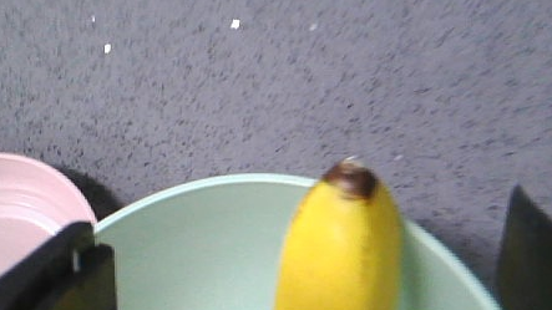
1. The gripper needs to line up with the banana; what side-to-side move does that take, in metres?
Right: 0.011m.
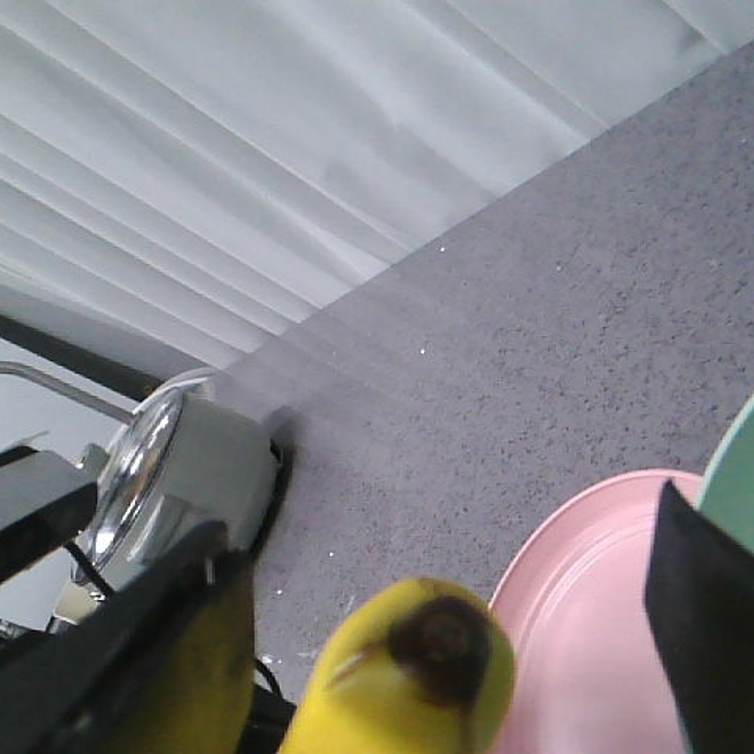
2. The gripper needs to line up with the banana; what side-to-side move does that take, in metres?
Left: 0.005m.
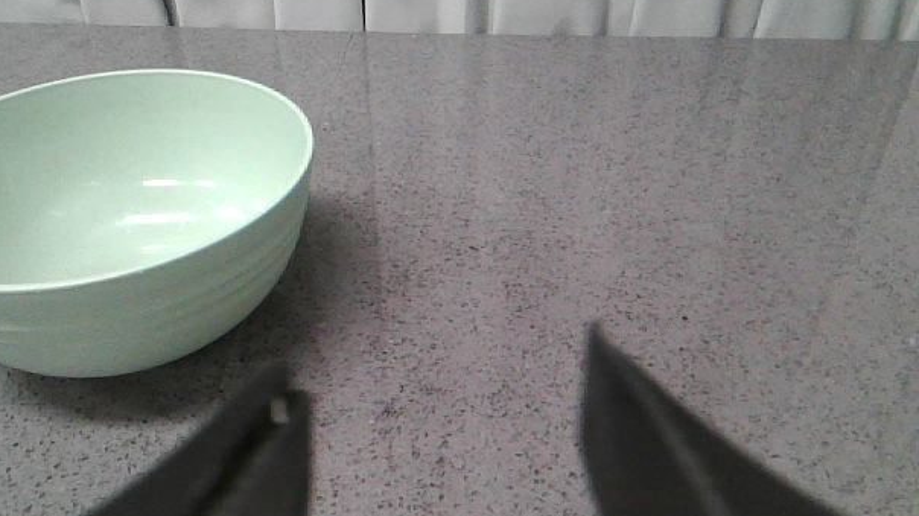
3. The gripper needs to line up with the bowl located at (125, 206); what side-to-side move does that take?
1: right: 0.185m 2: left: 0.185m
2
